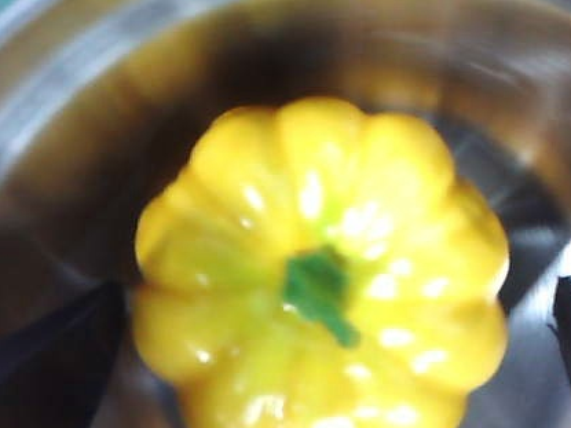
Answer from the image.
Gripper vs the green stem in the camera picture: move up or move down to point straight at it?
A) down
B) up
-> B) up
